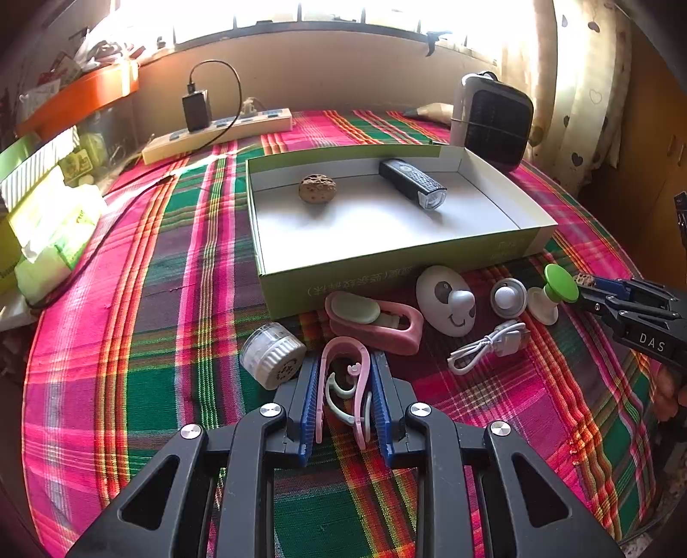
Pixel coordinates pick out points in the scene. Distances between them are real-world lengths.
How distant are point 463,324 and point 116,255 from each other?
0.276m

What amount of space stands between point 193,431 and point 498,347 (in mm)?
146

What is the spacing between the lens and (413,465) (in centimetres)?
6.5

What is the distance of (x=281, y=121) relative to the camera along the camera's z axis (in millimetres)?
337

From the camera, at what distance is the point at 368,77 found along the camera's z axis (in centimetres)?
45.3

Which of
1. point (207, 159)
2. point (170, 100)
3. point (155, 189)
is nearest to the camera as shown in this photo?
point (155, 189)

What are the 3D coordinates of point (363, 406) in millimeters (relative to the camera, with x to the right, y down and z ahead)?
(9, 48, 103)

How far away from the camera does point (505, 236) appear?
154 millimetres

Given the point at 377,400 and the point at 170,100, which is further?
the point at 170,100

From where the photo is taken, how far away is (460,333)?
0.432 ft

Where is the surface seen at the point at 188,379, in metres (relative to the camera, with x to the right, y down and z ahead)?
(-0.081, 0.046, 0.117)

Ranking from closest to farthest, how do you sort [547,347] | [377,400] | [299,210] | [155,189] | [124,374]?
[377,400] → [124,374] → [547,347] → [299,210] → [155,189]

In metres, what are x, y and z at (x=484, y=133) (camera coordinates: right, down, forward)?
(0.183, -0.206, 0.262)

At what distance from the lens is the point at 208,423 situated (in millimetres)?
104

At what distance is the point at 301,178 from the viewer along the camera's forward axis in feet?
0.750

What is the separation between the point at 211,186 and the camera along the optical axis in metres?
0.234

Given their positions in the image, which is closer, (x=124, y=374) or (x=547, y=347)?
(x=124, y=374)

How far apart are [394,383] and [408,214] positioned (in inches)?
6.16

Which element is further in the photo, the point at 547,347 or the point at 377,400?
the point at 547,347

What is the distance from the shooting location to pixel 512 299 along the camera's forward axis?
5.31 inches

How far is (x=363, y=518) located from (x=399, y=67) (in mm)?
723

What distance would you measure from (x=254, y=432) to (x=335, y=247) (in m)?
0.135

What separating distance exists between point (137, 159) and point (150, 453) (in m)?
0.487
